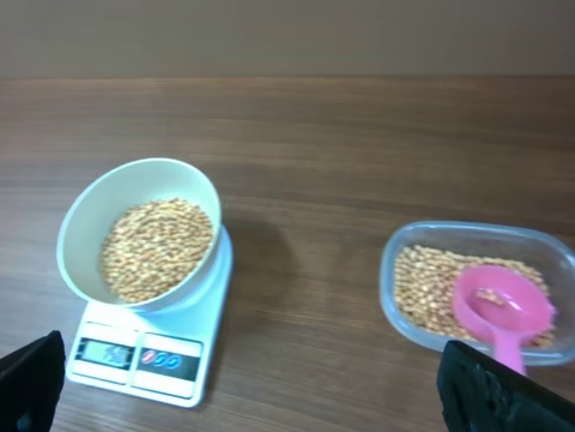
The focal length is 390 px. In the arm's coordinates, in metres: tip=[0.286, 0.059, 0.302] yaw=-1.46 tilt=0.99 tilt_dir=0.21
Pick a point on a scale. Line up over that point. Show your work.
Scale: pixel (140, 354)
Where the gripper would land: (302, 430)
Offset right in the picture ≈ -0.163 m
Offset up in the picture ≈ 0.068 m
Picture right, in the arm's axes = (cos(yaw), sin(yaw)) = (cos(-1.46), sin(-1.46)) = (0.111, -0.994)
Picture up, in the arm's axes = (-sin(yaw), cos(yaw)) = (0.994, 0.111)
Move = offset right * picture right + offset up * picture up = -0.163 * (0.111, -0.994) + 0.068 * (0.994, 0.111) = (0.049, 0.170) m
Goal = tip + move = (0.286, 0.059) + (0.049, 0.170) = (0.335, 0.229) m
Distance to move = sqrt(0.049^2 + 0.170^2) = 0.177 m
Lined up already (within 0.02 m)? 0.177 >= 0.02, so no
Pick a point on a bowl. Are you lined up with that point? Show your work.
Bowl: pixel (145, 180)
Where the gripper would land: (302, 430)
Offset right in the picture ≈ -0.160 m
Offset up in the picture ≈ 0.246 m
Picture right, in the arm's axes = (cos(yaw), sin(yaw)) = (cos(-1.46), sin(-1.46)) = (0.111, -0.994)
Picture up, in the arm's axes = (-sin(yaw), cos(yaw)) = (0.994, 0.111)
Move = offset right * picture right + offset up * picture up = -0.160 * (0.111, -0.994) + 0.246 * (0.994, 0.111) = (0.227, 0.186) m
Goal = tip + move = (0.286, 0.059) + (0.227, 0.186) = (0.513, 0.245) m
Distance to move = sqrt(0.227^2 + 0.186^2) = 0.293 m
Lined up (within 0.02 m)? 0.293 >= 0.02, so no
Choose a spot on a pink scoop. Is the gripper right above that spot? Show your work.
Pink scoop: pixel (508, 324)
Where the gripper would land: (302, 430)
Offset right in the picture ≈ 0.178 m
Offset up in the picture ≈ 0.074 m
Picture right, in the arm's axes = (cos(yaw), sin(yaw)) = (cos(-1.46), sin(-1.46)) = (0.111, -0.994)
Picture up, in the arm's axes = (-sin(yaw), cos(yaw)) = (0.994, 0.111)
Move = offset right * picture right + offset up * picture up = 0.178 * (0.111, -0.994) + 0.074 * (0.994, 0.111) = (0.093, -0.169) m
Goal = tip + move = (0.286, 0.059) + (0.093, -0.169) = (0.379, -0.110) m
Distance to move = sqrt(0.093^2 + (-0.169)^2) = 0.193 m
Lined up (within 0.02 m)? 0.193 >= 0.02, so no
